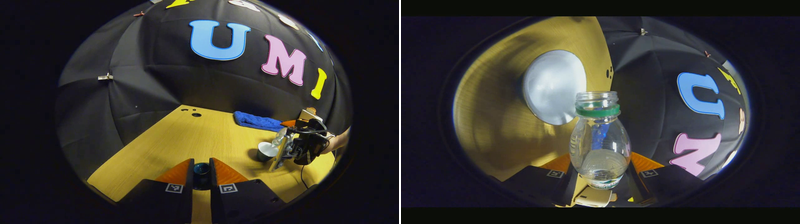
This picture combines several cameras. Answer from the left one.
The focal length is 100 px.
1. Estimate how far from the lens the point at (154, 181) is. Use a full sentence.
Measured from the camera, the point at (154, 181) is 6.5cm away.
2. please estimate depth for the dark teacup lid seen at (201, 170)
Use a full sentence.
The depth of the dark teacup lid seen at (201, 170) is 11.4cm.
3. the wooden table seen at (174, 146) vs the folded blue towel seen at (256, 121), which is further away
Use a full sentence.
Seen from the camera, of the wooden table seen at (174, 146) and the folded blue towel seen at (256, 121) the further one is the folded blue towel.
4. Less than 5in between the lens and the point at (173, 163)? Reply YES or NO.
NO
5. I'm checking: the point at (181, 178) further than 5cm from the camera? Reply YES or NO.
YES
